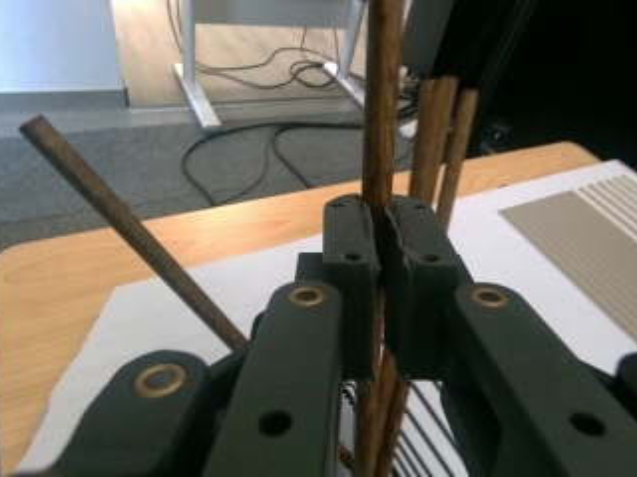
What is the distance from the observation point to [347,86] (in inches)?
81.61

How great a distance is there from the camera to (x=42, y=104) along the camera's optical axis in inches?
58.45

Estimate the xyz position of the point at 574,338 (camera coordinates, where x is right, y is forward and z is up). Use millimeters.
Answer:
(224, 362, -88)

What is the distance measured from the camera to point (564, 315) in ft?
1.25

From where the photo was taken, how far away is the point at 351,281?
8.2 centimetres

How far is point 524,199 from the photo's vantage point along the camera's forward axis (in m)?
0.51

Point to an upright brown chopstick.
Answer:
[381, 120]

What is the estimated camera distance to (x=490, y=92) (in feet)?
5.29

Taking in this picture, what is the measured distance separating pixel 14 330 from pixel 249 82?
5.997ft

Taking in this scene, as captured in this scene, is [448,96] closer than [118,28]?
Yes

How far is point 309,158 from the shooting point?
5.332 ft

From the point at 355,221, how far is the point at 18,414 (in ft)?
0.90

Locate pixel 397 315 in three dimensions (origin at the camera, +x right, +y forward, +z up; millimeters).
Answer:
(17, 90, -16)

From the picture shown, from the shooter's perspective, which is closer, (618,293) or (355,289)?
(355,289)

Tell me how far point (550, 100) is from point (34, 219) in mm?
1724

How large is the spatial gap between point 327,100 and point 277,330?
2.02m

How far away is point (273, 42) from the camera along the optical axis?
91.54 inches

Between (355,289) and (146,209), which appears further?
(146,209)
